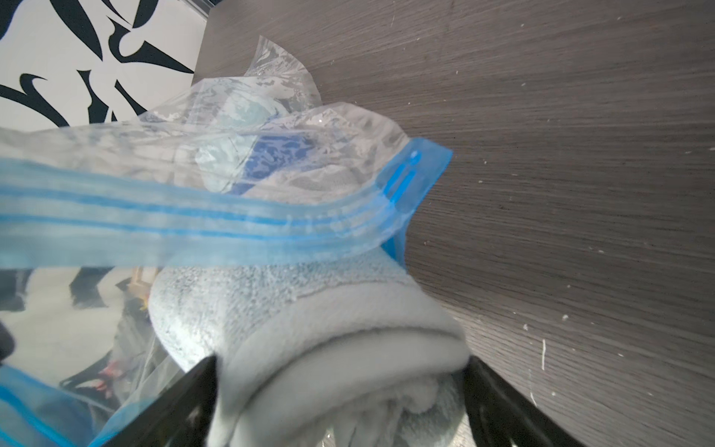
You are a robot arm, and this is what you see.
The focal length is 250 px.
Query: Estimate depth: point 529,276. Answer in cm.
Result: About 16.3 centimetres.
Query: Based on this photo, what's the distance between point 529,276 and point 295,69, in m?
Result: About 0.348 metres.
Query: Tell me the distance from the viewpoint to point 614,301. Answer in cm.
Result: About 13.9 centimetres.
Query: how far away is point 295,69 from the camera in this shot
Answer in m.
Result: About 0.344 metres.
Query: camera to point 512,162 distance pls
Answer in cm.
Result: About 17.9 centimetres.
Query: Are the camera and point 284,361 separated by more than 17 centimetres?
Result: No.
